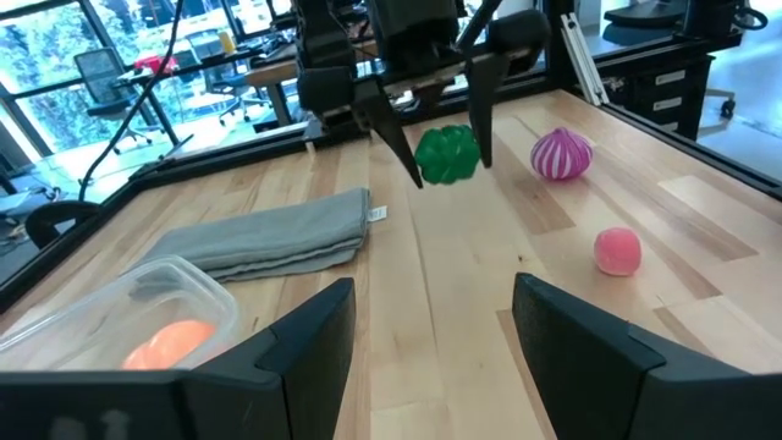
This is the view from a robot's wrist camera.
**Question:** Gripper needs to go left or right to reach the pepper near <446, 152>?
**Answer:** right

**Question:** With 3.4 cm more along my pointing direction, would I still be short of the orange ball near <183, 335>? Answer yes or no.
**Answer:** yes

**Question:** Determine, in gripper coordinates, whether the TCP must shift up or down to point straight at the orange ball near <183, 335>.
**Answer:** down

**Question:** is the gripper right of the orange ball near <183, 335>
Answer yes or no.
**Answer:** yes

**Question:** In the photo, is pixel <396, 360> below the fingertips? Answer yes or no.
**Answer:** yes

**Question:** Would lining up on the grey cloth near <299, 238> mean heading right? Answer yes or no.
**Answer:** no

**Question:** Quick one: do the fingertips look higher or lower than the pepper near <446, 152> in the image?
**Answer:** lower

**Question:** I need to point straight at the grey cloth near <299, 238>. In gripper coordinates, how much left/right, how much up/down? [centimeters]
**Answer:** left by 10.4 cm and down by 9.1 cm

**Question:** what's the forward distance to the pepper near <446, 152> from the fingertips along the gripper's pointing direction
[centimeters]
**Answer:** ~19.1 cm

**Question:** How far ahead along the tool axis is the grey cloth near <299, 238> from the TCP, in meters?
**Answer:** ~0.264 m

